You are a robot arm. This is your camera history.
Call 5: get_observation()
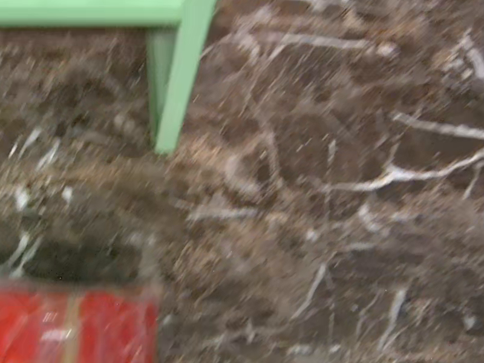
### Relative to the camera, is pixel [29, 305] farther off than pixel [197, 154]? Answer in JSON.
{"estimate": false}

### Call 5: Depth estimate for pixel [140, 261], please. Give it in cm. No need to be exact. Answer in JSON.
{"estimate_cm": 25}

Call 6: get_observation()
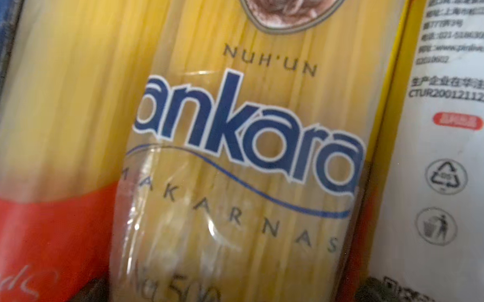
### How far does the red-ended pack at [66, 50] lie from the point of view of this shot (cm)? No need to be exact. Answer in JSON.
{"estimate_cm": 9}

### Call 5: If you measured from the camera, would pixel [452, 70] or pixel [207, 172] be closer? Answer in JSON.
{"estimate": "pixel [207, 172]"}

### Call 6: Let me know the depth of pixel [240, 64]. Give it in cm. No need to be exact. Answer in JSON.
{"estimate_cm": 8}

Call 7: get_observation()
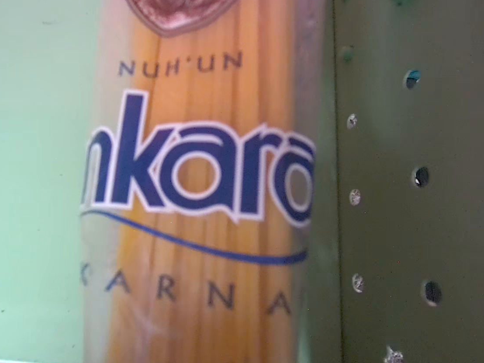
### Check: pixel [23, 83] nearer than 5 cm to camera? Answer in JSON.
{"estimate": false}

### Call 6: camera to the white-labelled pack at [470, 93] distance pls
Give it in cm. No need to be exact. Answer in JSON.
{"estimate_cm": 9}

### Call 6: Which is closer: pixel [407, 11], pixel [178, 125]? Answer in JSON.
{"estimate": "pixel [178, 125]"}

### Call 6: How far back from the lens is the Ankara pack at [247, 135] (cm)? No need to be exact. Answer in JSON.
{"estimate_cm": 8}

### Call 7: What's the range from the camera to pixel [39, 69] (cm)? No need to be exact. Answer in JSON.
{"estimate_cm": 12}

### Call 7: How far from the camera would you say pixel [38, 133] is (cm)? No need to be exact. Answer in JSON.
{"estimate_cm": 11}

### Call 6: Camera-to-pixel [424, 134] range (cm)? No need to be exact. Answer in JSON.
{"estimate_cm": 10}

